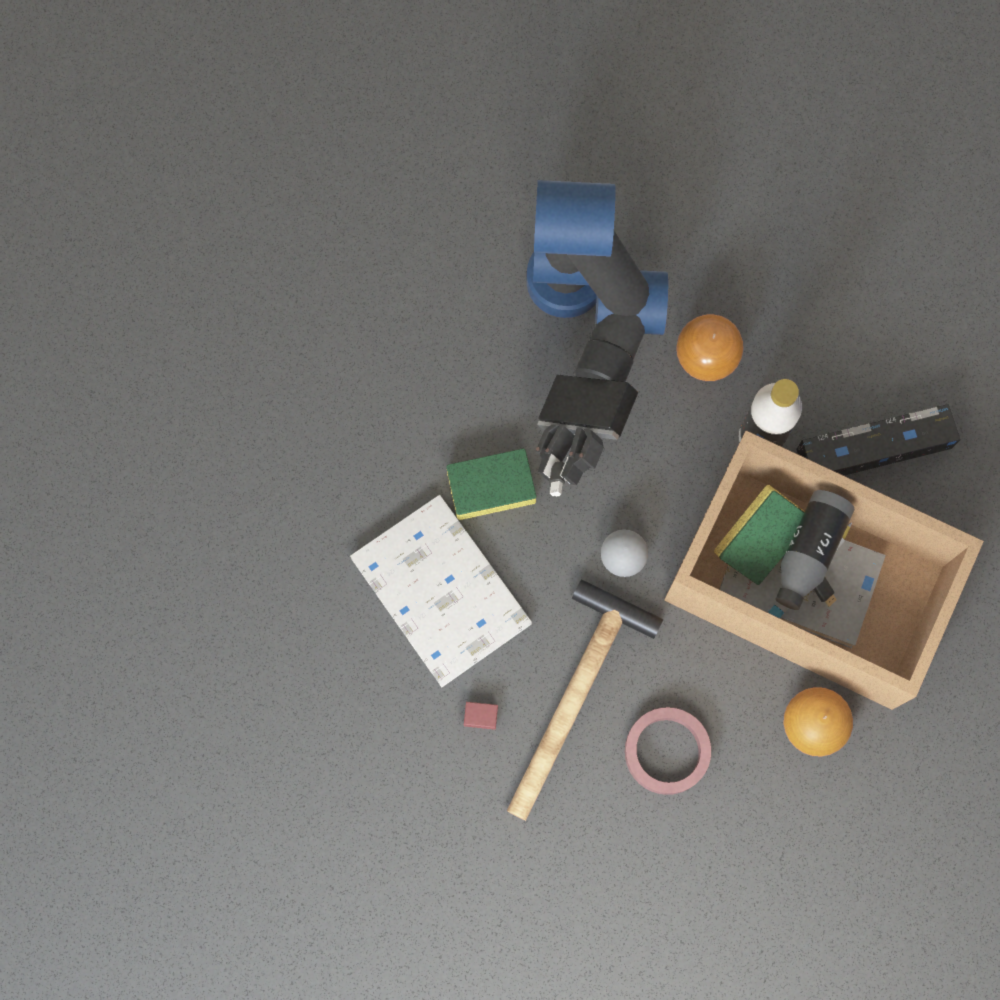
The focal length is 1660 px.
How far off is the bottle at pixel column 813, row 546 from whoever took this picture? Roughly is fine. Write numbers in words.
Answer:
one hundred ninety centimetres
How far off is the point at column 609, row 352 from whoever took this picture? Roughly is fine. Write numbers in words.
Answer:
one hundred ninety-seven centimetres
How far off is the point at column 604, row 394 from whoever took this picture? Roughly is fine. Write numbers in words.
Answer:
one hundred ninety-six centimetres
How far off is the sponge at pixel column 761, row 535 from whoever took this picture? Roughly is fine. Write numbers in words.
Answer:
one hundred ninety-six centimetres
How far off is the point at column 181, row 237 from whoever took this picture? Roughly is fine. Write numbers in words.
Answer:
two hundred fourteen centimetres
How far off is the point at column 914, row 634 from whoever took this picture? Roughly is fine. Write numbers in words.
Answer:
two hundred centimetres
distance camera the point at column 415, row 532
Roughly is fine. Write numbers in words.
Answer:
two hundred two centimetres
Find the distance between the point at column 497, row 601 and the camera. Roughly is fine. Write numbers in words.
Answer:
two hundred centimetres
